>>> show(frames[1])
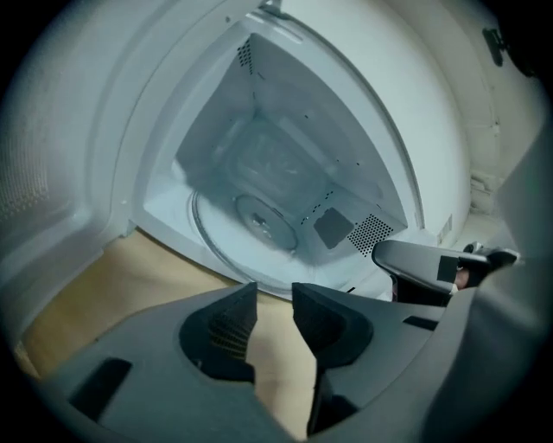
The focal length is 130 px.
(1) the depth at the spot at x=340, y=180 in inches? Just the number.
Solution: 11.7
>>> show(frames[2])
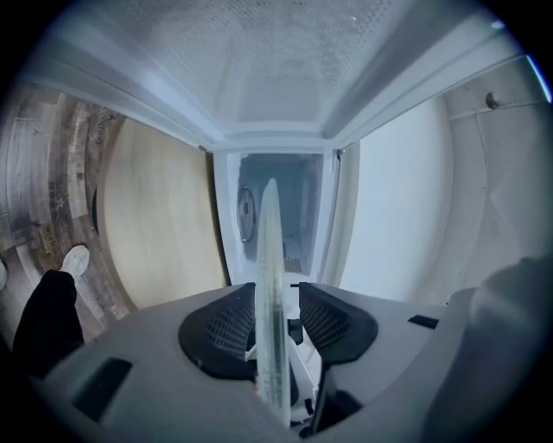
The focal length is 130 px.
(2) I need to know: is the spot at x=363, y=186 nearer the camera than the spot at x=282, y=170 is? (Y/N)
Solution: N
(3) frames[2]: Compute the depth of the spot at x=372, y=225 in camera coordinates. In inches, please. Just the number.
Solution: 36.1
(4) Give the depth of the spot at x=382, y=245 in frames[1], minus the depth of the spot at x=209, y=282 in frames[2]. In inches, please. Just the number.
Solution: -5.5
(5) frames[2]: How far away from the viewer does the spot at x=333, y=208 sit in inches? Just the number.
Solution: 9.5
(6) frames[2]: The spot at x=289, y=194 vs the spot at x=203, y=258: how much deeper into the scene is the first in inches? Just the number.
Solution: 10.2
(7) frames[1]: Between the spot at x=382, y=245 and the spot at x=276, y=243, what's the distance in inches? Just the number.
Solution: 7.0
